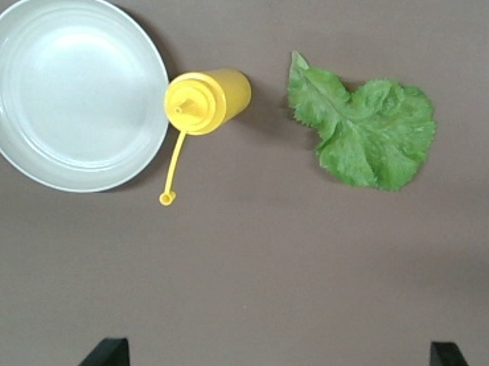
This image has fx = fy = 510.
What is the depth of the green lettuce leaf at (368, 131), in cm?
51.7
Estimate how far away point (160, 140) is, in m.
0.512
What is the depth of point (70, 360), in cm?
59.6
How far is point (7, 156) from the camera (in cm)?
51.5
